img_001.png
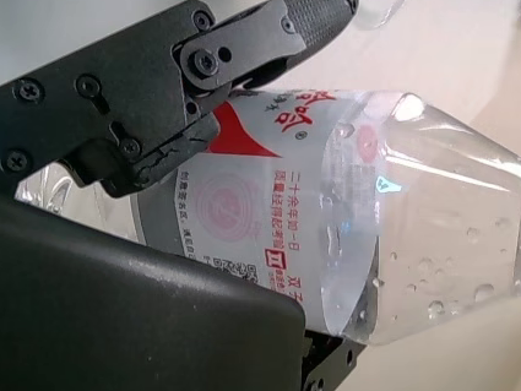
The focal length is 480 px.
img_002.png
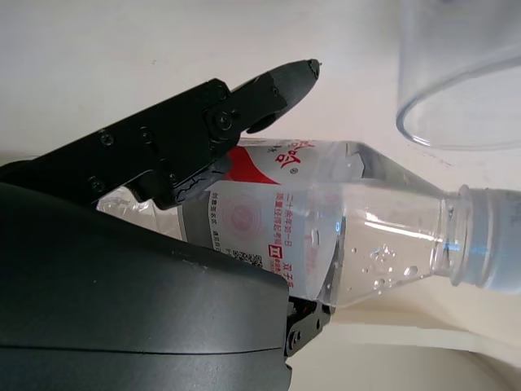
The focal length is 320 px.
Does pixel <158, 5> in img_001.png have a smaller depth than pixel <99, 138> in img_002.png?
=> no
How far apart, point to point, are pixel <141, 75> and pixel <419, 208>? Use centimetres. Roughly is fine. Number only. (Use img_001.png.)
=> 6
